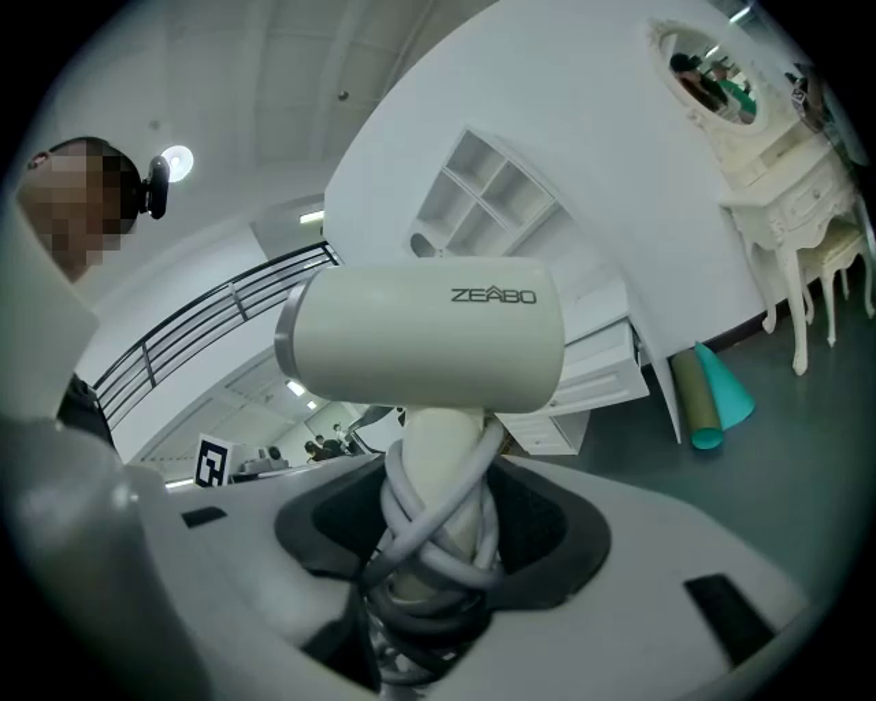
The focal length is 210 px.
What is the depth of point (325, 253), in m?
2.99
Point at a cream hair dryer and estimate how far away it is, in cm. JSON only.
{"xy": [424, 340], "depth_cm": 8.0}
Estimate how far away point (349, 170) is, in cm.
176.9
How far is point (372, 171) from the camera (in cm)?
160.3
